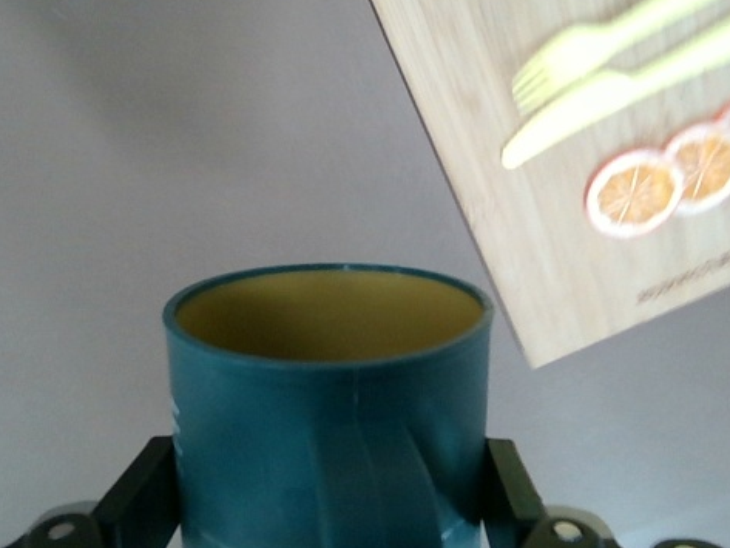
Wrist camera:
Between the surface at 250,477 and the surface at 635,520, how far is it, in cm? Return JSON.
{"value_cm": 57.7}
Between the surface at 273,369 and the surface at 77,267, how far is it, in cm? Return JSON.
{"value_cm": 30.0}
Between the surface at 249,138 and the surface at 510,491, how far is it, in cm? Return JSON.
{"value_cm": 25.8}
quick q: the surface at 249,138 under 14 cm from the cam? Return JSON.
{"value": false}
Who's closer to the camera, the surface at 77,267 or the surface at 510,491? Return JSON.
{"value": "surface at 510,491"}
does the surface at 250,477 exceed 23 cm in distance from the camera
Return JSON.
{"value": false}
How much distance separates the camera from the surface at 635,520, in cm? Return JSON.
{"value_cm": 57.5}
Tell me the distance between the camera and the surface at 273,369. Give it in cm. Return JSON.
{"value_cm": 10.7}
